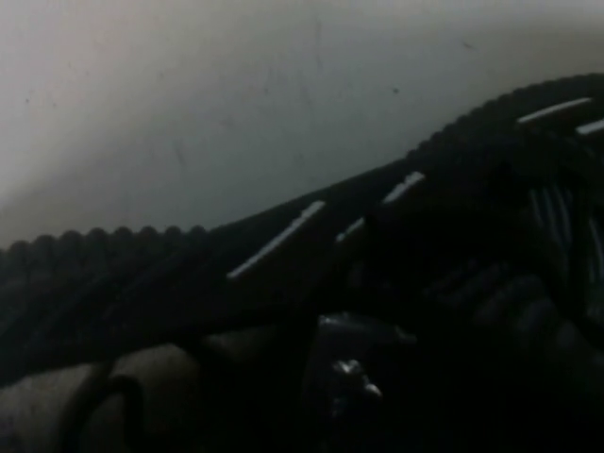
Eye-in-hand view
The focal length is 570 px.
### The surface at (555,24) is further than the surface at (71,113) by how much (centimeters)? A rough figure will do.
3 cm.

### how far away is the surface at (562,46) from the camera in this shot
(Unit: centimeters) A rough figure will do.
19 cm.

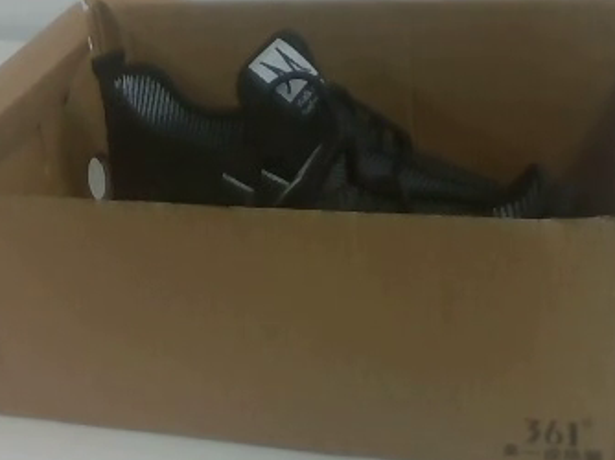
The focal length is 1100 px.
### how far away is the box near (293,337) from the camera in this shot
(Unit: centimeters) A rough figure will do.
44 cm.

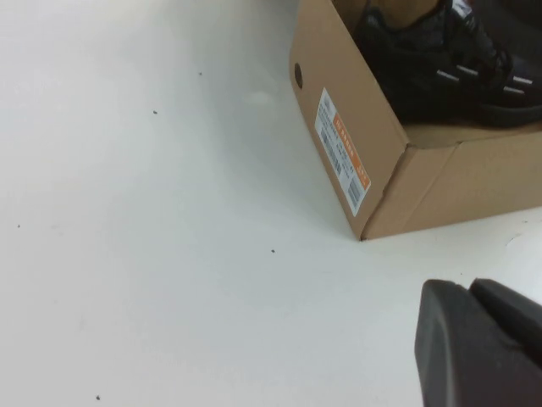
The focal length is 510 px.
### how far away is the box near (470,182) from the camera in this shot
(Unit: centimeters) A rough figure will do.
40 cm.

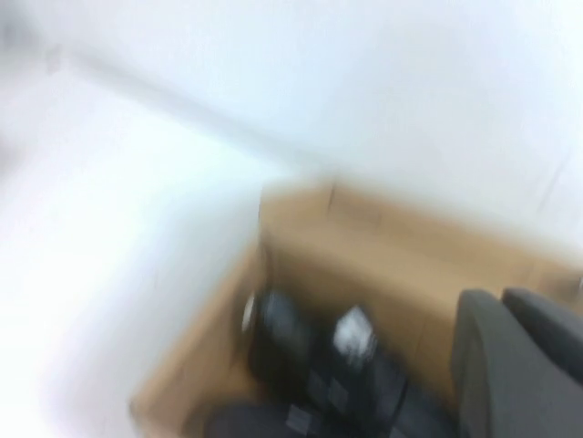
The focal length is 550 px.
### how far away is the box near (383,237) from the camera in this shot
(Unit: centimeters) A rough figure will do.
73 cm.

